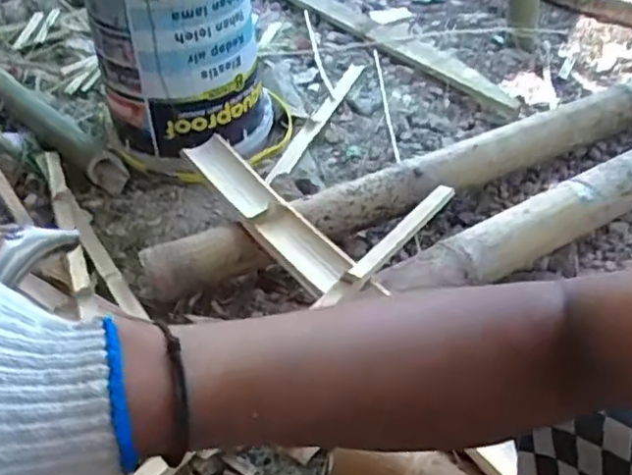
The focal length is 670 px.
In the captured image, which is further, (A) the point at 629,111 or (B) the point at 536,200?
(A) the point at 629,111

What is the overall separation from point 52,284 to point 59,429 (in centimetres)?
72.3

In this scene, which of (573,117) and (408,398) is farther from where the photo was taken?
(573,117)

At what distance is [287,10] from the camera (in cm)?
151.6

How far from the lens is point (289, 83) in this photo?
4.363 ft

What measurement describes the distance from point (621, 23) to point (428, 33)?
0.44m

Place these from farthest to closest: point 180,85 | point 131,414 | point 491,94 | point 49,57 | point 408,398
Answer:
point 49,57, point 491,94, point 180,85, point 408,398, point 131,414

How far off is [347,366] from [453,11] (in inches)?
54.56

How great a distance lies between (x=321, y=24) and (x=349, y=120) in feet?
1.05

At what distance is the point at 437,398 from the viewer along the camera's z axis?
0.32 m

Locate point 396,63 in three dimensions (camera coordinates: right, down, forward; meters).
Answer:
(0.165, -0.355, 1.364)

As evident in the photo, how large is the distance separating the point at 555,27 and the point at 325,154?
0.60m

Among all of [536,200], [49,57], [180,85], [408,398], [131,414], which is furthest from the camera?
[49,57]

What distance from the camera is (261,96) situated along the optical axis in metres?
1.23

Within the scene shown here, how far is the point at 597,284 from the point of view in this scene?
34.0cm

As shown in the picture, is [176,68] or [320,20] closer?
[176,68]

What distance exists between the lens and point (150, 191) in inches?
45.83

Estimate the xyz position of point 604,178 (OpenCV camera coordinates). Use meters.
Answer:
(0.439, -0.090, 1.006)

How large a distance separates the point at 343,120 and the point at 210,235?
46.3cm

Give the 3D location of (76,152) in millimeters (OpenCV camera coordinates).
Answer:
(-412, -146, 1176)

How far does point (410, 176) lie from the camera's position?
1.03 m

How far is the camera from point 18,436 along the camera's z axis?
23.5cm

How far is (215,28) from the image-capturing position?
101.3 centimetres
